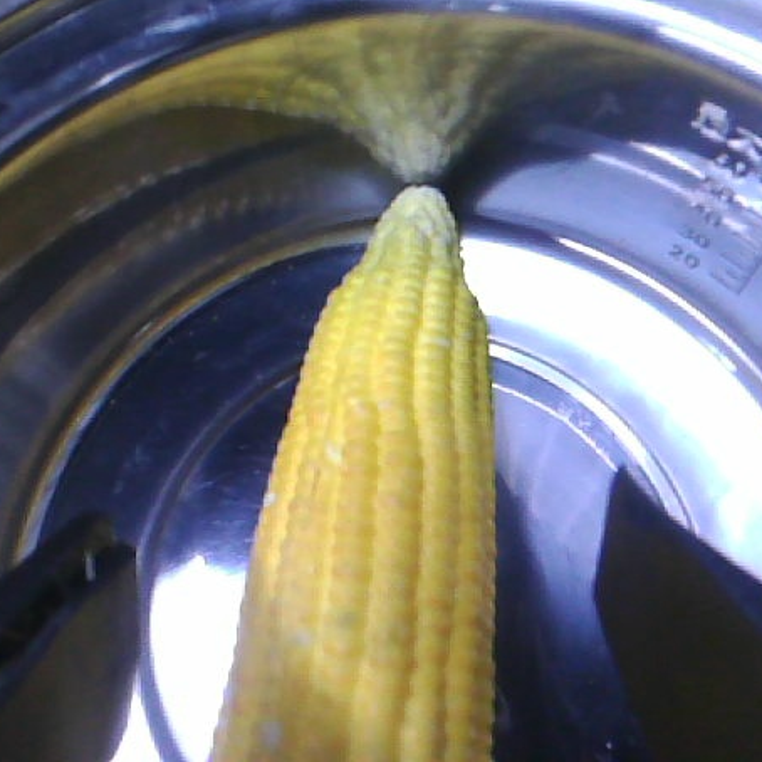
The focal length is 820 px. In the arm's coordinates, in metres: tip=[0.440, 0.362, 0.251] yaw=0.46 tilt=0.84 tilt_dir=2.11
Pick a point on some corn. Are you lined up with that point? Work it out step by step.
Corn: pixel (363, 652)
Spot straight below the gripper: (366, 566)
Gap right in the picture ≈ -0.001 m
Gap up in the picture ≈ -0.011 m
Picture right, in the arm's axes = (cos(yaw), sin(yaw)) = (cos(0.46), sin(0.46)) = (0.896, 0.444)
Picture up, in the arm's axes = (-sin(yaw), cos(yaw)) = (-0.444, 0.896)
Move = gap right · picture right + gap up · picture up = -0.001 · (0.896, 0.444) + (-0.011) · (-0.444, 0.896) = (0.004, -0.010) m
Target = tip + move = (0.440, 0.362) + (0.004, -0.010) = (0.444, 0.352) m
Length of the move = √(0.004² + (-0.010)²) = 0.011 m
Lined up (within 0.02 m)? 0.011 < 0.02, so yes
